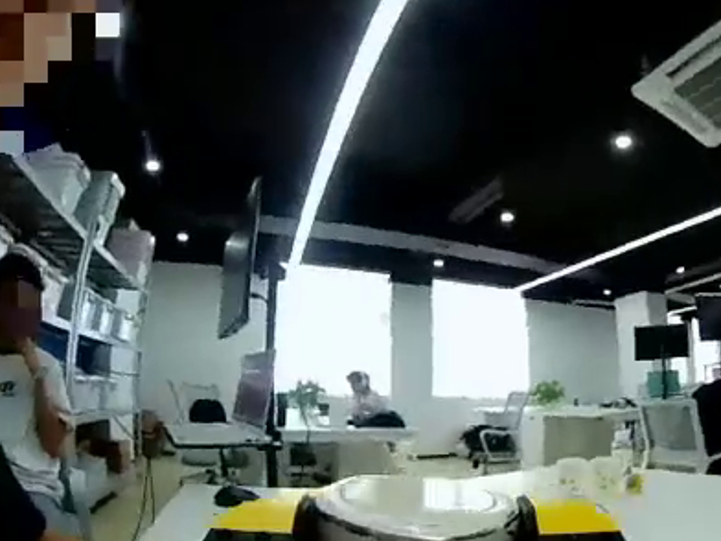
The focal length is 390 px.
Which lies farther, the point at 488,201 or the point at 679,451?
the point at 488,201

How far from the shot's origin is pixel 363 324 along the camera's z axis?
190.60 inches

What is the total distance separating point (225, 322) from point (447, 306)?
4.295 metres

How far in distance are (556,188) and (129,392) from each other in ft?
14.734

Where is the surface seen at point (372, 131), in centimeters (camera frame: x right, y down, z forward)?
(7.2, -111.3, 296.6)

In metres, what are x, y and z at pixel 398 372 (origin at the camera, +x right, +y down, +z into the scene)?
(0.460, 1.262, 4.680)

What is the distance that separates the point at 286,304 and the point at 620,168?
156.42 inches

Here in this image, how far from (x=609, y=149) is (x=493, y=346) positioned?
316.5 centimetres

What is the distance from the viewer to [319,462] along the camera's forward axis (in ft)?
9.704

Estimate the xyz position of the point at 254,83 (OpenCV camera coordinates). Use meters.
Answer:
(-0.766, -1.323, 2.442)

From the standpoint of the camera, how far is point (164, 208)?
156.99 inches

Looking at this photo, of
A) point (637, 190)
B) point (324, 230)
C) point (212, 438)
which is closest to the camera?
point (212, 438)

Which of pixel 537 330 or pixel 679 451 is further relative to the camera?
pixel 537 330

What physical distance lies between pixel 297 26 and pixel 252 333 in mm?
3364

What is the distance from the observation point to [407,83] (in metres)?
2.443

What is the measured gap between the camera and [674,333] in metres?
2.760

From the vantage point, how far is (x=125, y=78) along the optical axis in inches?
87.00

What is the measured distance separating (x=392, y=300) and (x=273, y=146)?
2.673m

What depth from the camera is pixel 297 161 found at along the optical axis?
3292 mm

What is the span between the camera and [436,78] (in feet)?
7.755

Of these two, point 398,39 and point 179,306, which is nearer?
point 398,39

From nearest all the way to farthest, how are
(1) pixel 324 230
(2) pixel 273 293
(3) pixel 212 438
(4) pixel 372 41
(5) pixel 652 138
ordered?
(3) pixel 212 438 < (2) pixel 273 293 < (4) pixel 372 41 < (5) pixel 652 138 < (1) pixel 324 230

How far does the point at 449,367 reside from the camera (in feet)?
15.736
